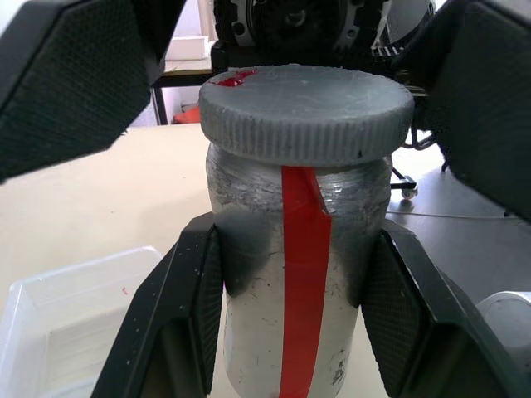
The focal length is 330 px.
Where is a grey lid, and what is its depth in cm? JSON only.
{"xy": [306, 112], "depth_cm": 6.0}
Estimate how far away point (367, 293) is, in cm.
8.4
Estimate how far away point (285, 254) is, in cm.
6.9
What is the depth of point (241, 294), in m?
0.082
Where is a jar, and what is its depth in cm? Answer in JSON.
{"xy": [299, 274], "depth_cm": 7.1}
